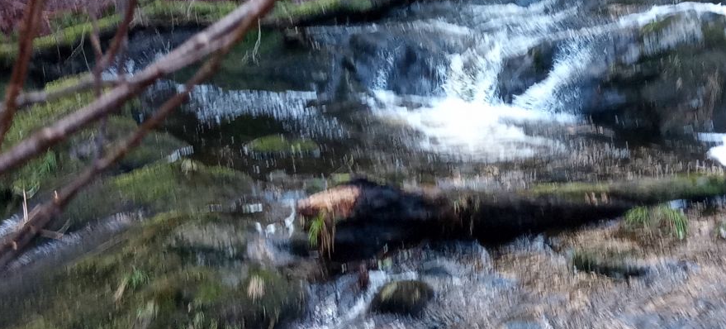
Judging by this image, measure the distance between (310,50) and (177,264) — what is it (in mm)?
6228

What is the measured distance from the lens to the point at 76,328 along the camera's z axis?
580cm

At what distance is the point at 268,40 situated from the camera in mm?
12309

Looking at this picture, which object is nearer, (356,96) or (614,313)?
(614,313)

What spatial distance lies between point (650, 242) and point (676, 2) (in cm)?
650

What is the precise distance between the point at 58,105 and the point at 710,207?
19.1ft

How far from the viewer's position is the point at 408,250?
6.84 metres

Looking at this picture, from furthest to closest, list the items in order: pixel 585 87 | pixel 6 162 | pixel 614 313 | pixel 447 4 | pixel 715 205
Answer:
pixel 447 4
pixel 585 87
pixel 715 205
pixel 614 313
pixel 6 162

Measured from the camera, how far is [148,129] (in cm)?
133

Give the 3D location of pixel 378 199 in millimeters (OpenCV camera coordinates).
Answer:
(127, 250, 6782)

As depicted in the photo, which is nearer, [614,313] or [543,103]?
[614,313]

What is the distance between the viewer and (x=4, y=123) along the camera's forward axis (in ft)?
4.20

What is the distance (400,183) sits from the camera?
7.88 metres

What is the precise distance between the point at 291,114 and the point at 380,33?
211 centimetres

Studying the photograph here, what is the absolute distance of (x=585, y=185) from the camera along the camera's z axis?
731 cm

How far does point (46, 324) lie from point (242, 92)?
5.94 metres

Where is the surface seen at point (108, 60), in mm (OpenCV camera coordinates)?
(-326, -136, 1300)

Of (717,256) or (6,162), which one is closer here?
(6,162)

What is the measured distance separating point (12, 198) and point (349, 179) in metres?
2.99

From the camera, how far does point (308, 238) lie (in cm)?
673

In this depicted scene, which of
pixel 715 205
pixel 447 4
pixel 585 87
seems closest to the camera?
pixel 715 205

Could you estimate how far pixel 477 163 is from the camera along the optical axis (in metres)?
9.05

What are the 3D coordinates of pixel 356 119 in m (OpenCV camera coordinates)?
(-0.05, -0.51, 10.75)
